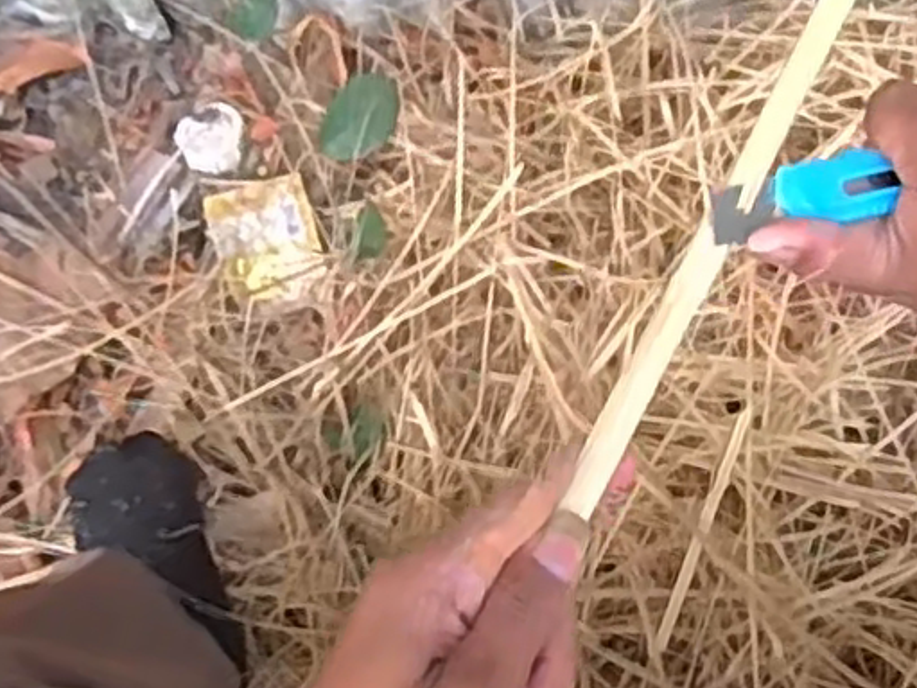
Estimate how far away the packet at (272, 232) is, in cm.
88.1
